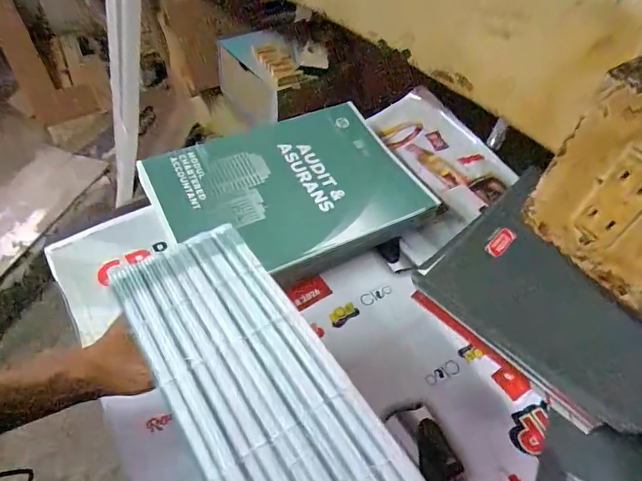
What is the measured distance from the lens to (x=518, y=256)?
1.642ft

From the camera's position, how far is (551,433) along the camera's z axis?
17.07 inches

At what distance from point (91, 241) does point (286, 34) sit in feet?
1.833

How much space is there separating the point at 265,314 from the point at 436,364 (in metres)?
0.285

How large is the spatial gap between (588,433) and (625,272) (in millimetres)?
211

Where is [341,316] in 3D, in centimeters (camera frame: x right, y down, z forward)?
(2.3, 8.6, 49.9)

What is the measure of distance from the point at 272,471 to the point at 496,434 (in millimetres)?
312

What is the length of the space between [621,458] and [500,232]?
9.52 inches

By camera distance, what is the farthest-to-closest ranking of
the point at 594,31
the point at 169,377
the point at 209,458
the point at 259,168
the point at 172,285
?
the point at 259,168 > the point at 594,31 > the point at 172,285 > the point at 169,377 > the point at 209,458

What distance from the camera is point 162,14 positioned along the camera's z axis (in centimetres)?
107.6

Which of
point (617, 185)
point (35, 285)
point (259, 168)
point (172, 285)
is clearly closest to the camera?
point (172, 285)

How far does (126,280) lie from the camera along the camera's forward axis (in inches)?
10.08

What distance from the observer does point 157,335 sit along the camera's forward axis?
0.778 feet

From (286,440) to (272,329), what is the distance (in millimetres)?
59

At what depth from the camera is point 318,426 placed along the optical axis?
0.704 ft

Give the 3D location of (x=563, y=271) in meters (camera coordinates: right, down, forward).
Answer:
(0.263, 0.034, 0.488)

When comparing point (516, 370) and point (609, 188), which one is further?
point (516, 370)

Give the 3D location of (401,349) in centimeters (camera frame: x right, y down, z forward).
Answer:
(8.6, 11.8, 48.1)

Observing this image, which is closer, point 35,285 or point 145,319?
point 145,319

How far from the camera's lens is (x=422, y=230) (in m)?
0.587

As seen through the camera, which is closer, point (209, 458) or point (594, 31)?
point (209, 458)

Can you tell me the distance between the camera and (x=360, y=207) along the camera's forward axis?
54.8 cm

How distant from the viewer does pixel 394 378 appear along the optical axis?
1.513 ft
